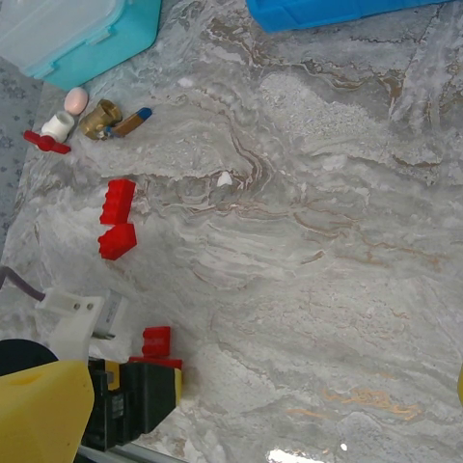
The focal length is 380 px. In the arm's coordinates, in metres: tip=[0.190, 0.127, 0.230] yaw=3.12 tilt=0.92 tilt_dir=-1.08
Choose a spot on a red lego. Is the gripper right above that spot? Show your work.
Red lego: pixel (119, 240)
Where the gripper would land: (441, 361)
Gap right in the image ~ -0.356 m
Gap up in the image ~ 0.151 m
Image right, in the arm's axes = (cos(yaw), sin(yaw)) = (cos(3.12), sin(3.12)) = (-1.000, 0.022)
Image up, in the arm's axes = (-sin(yaw), cos(yaw)) = (-0.022, -1.000)
Move = gap right * image right + gap up * image up = -0.356 * (-1.000, 0.022) + 0.151 * (-0.022, -1.000) = (0.353, -0.159) m
Goal = tip + move = (0.190, 0.127) + (0.353, -0.159) = (0.543, -0.032) m
Length of the move = sqrt(0.353**2 + (-0.159)**2) = 0.387 m
Lined up (within 0.02 m)? 0.387 >= 0.02, so no
